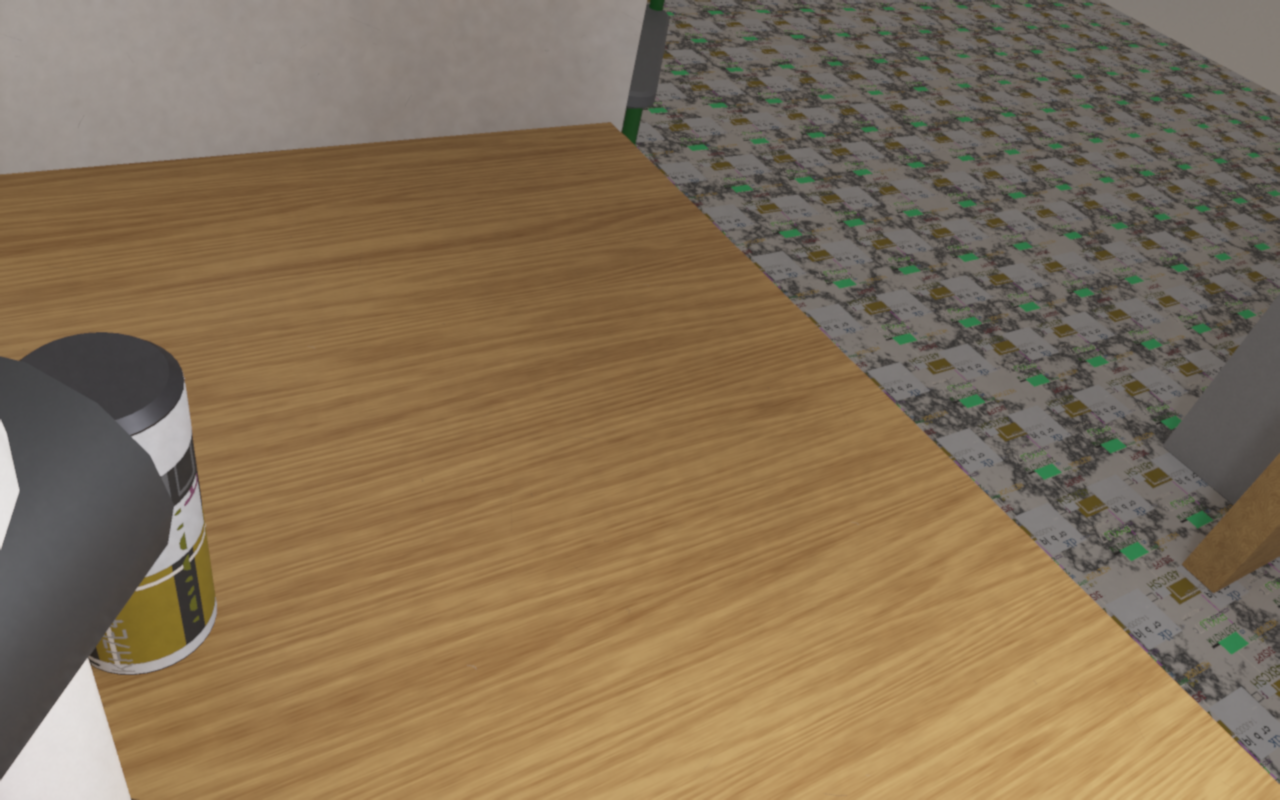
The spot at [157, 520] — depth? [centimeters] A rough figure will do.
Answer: It's 20 cm away.
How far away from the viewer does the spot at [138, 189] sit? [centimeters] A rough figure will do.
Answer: Around 62 cm.
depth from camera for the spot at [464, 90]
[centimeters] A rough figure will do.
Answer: It's about 73 cm away.
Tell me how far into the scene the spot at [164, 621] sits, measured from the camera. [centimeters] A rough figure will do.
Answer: That's 37 cm.
